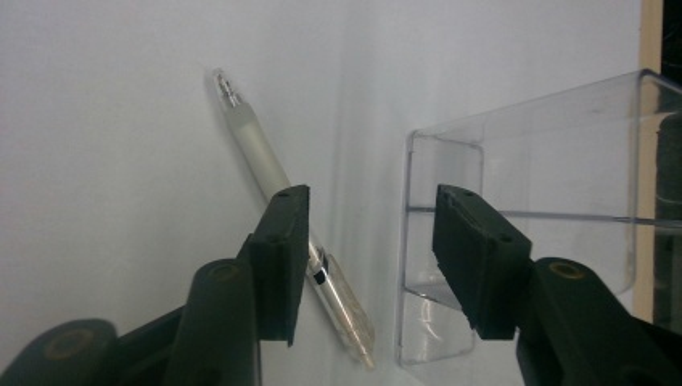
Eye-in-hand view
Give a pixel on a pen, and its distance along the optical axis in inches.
(266, 164), 6 inches
